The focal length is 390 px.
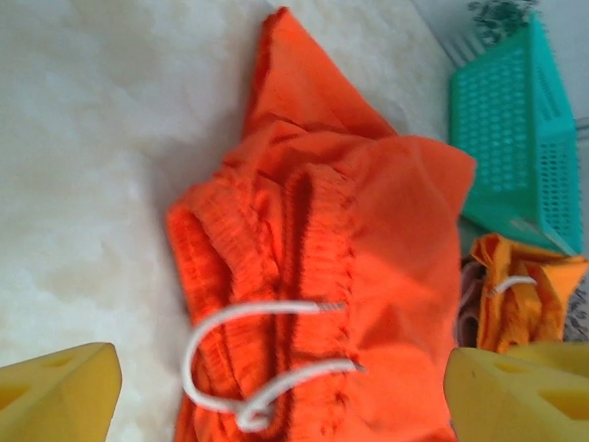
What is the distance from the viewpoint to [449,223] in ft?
1.060

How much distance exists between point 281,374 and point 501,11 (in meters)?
0.532

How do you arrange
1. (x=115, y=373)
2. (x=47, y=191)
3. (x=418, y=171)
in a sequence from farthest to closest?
(x=418, y=171) → (x=47, y=191) → (x=115, y=373)

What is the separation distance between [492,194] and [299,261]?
33.7cm

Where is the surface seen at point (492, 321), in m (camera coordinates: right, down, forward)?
(0.222, 0.113, 0.443)

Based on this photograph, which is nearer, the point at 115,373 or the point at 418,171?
the point at 115,373

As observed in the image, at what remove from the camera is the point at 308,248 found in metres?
0.207

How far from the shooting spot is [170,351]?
19.3 cm

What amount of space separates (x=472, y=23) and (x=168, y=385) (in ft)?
1.848

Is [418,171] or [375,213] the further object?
[418,171]

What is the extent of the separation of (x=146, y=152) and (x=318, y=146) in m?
0.103

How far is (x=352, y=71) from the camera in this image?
0.344 meters

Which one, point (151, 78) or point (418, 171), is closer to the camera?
point (151, 78)

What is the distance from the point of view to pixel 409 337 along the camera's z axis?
0.871ft

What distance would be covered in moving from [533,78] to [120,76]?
1.420 feet

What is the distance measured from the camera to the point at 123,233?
0.587 feet

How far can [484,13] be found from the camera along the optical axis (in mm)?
505

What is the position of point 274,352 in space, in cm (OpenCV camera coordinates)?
(-1.1, 7.0, 20.9)

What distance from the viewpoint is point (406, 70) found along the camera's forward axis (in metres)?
0.431

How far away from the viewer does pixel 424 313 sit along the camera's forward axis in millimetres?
287

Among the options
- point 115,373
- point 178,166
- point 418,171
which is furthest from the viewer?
point 418,171

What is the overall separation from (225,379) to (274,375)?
2.6 cm

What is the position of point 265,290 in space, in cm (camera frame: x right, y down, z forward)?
(-1.5, 3.5, 19.9)
